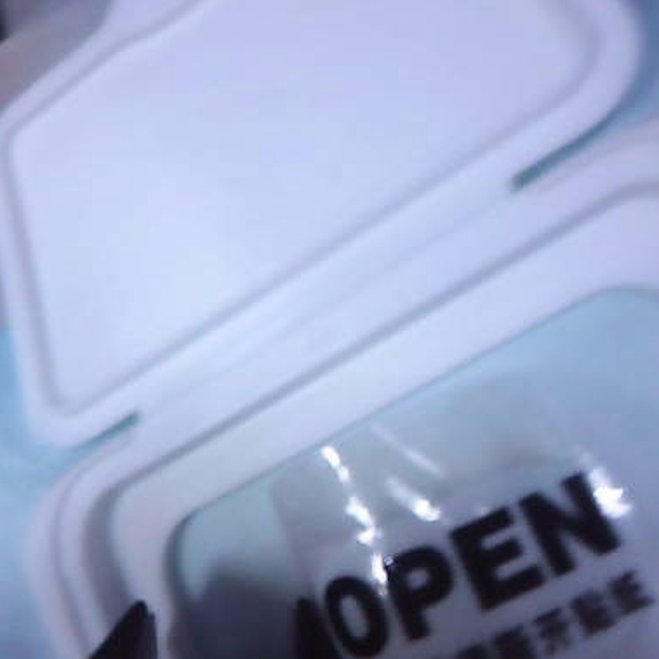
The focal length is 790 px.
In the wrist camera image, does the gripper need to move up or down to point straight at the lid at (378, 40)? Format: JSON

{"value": "up"}

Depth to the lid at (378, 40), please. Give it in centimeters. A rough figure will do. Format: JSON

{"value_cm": 11}

